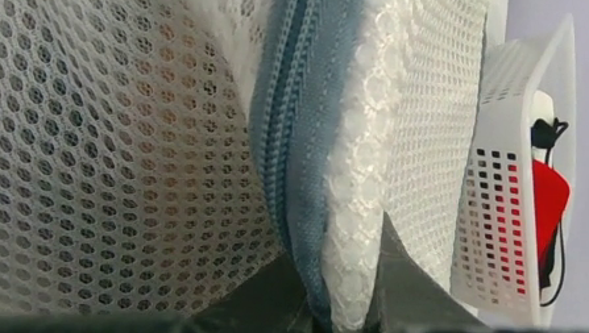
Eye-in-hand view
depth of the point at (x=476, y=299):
21.3 inches
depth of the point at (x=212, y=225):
5.0 inches
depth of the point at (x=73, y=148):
5.0 inches
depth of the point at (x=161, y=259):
5.3 inches
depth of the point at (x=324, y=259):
3.1 inches
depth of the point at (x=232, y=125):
4.6 inches
